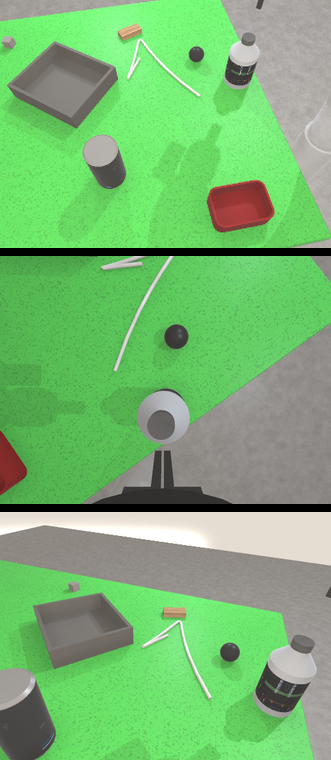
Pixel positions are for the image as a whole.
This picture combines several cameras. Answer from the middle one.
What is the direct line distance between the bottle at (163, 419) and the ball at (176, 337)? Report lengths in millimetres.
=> 152
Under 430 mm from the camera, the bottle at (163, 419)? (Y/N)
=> Y
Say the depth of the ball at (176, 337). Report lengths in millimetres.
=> 288
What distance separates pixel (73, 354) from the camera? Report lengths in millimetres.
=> 339
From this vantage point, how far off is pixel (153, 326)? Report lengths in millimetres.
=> 333
